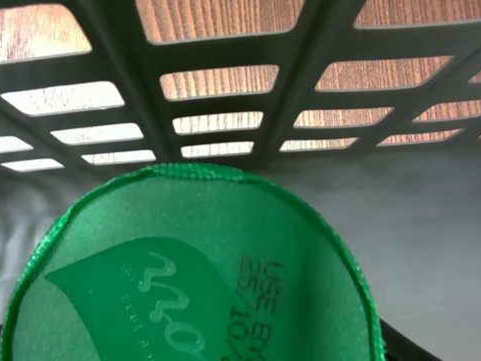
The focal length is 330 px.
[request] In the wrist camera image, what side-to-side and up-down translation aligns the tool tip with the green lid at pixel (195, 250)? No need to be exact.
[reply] 0cm to the right, then 4cm up
